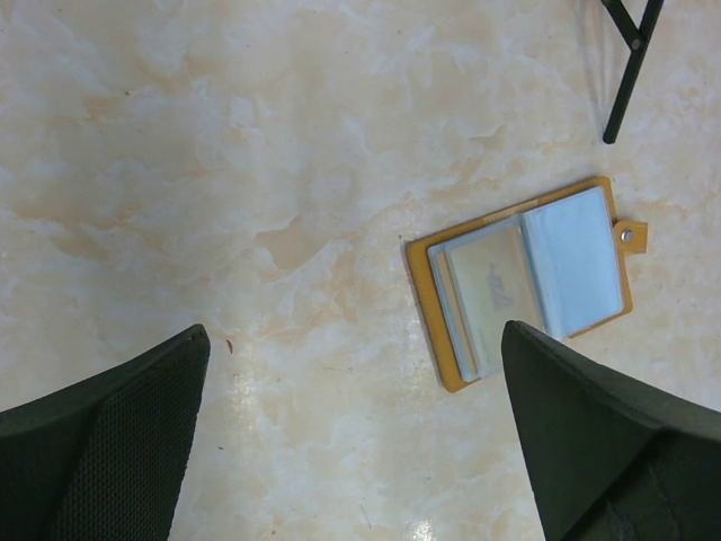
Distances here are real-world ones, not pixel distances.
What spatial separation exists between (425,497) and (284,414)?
0.392 feet

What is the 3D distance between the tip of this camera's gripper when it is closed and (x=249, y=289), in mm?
151

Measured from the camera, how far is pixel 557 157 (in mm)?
335

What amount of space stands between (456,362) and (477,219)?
0.095 m

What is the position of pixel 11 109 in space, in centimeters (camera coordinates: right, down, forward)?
(-17.6, -8.1, 24.2)

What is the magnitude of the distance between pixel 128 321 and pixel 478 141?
0.239 metres

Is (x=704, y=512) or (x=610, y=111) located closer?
(x=704, y=512)

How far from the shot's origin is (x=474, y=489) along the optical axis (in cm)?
34.5

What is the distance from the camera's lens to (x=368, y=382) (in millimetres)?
313

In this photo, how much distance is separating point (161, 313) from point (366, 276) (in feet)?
0.400

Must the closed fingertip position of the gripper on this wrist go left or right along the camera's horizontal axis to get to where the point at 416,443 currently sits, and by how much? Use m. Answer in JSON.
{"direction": "right", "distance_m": 0.038}

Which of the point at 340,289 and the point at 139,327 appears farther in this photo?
the point at 340,289

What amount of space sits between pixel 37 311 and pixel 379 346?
0.636 feet

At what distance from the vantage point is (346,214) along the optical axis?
29.7 centimetres

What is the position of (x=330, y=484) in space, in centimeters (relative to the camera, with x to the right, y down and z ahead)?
(-1.9, 13.8, 31.4)

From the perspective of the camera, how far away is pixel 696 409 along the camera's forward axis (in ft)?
0.270

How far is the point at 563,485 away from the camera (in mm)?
105

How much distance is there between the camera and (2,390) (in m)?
0.254

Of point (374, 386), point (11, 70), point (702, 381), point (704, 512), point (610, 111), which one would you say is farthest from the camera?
point (702, 381)

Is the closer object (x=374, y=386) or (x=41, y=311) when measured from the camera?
(x=41, y=311)

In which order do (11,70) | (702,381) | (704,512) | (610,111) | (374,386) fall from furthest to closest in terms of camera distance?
(702,381) > (610,111) > (374,386) > (11,70) > (704,512)

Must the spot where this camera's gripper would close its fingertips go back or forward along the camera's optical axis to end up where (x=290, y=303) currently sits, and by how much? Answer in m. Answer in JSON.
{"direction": "forward", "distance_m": 0.144}

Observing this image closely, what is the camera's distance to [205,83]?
267 millimetres

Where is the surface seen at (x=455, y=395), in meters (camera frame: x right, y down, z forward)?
(0.065, 0.085, 0.333)

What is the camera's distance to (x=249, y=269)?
28.4 cm

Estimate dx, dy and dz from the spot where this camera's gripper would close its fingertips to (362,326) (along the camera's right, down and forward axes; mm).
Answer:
(2, 16, 159)
